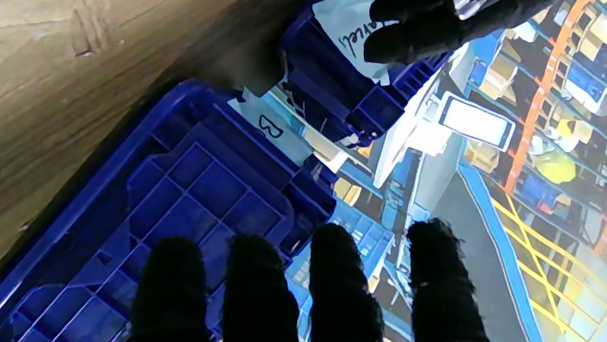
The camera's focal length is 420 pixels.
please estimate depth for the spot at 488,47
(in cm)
About 85.1 cm from the camera.

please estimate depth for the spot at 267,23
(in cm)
About 36.7 cm from the camera.

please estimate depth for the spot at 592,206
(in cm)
About 73.5 cm from the camera.

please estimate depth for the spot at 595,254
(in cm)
About 68.9 cm from the camera.

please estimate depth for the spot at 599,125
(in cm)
About 83.5 cm from the camera.

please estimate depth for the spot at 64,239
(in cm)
About 28.7 cm from the camera.

